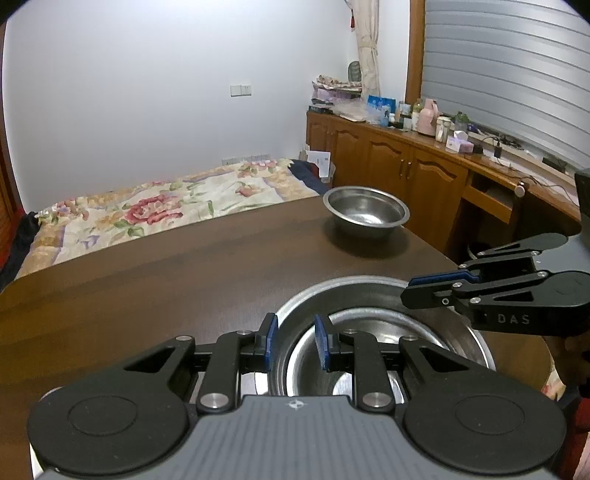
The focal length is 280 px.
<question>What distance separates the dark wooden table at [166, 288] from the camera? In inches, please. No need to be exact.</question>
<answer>11 inches from the camera.</answer>
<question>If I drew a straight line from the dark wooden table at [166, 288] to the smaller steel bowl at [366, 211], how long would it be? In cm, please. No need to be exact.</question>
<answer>About 31 centimeters, straight-line.</answer>
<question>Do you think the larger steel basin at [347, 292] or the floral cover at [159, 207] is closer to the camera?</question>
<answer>The larger steel basin is the nearer one.</answer>
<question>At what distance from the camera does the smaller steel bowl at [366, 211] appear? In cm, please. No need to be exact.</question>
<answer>Somewhere near 42 centimeters.</answer>
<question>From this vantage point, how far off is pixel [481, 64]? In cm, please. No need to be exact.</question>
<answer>Pixel [481, 64] sits about 104 centimeters away.</answer>
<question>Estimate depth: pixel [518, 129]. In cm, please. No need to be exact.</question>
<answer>The camera is 102 centimeters from pixel [518, 129].</answer>
